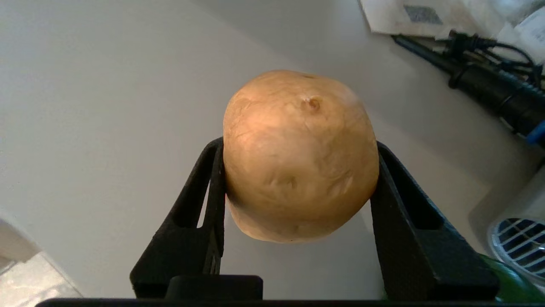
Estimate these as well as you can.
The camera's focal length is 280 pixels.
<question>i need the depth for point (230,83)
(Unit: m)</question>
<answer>Around 0.237 m.</answer>
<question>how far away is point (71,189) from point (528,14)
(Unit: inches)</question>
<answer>Somewhere around 18.8 in.</answer>
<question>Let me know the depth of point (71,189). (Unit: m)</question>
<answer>The depth is 0.179 m.</answer>
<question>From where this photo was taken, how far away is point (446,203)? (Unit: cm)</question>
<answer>21.9 cm from the camera.</answer>
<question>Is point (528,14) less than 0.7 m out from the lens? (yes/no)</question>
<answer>Yes</answer>
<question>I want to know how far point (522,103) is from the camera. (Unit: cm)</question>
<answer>I'd say 24.4 cm.</answer>
